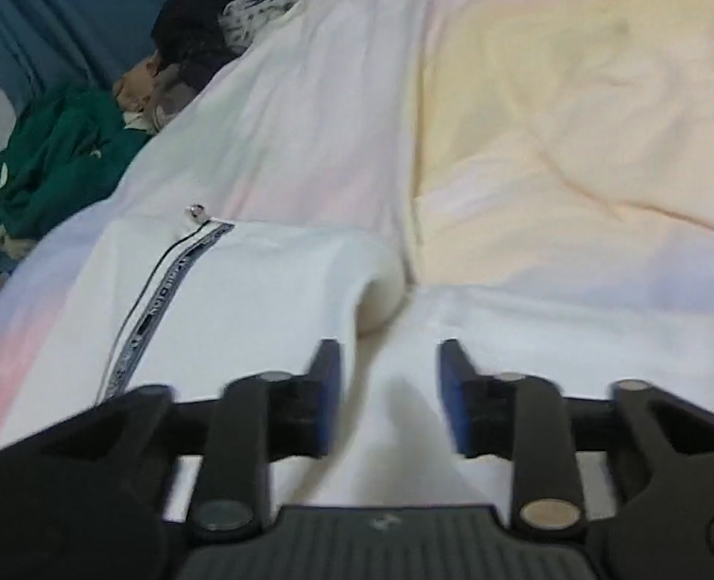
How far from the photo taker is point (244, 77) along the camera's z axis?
532mm

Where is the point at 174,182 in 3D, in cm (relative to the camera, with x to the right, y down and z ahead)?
(-16.5, -9.3, 48.2)

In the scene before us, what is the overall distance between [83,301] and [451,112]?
1.030 feet

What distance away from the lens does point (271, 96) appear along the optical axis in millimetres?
489

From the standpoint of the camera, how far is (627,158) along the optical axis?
0.241 meters

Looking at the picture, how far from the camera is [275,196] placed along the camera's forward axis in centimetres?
39.2

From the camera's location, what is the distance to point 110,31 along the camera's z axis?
56.67 inches

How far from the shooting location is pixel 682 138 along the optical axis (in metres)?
0.228

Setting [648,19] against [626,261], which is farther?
[648,19]

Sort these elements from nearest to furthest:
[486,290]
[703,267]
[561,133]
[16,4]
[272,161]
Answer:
1. [703,267]
2. [486,290]
3. [561,133]
4. [272,161]
5. [16,4]

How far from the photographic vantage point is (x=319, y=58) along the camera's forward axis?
484mm

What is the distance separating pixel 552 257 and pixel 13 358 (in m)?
0.432

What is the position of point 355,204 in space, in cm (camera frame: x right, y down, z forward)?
(-0.1, -5.1, 33.3)

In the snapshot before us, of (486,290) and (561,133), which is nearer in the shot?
(486,290)

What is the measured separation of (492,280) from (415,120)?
15.0cm

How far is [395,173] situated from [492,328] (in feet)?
0.458

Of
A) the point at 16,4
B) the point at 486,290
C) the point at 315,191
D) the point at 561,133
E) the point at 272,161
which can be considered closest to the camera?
the point at 486,290

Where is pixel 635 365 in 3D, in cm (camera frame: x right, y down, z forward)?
(9.8, 2.9, 18.1)

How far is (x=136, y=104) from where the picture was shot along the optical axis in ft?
4.484

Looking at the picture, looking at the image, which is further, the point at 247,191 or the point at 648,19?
the point at 247,191

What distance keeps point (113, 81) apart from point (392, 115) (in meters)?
1.444

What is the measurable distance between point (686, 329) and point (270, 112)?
0.395 meters

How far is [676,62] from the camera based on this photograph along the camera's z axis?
257 mm
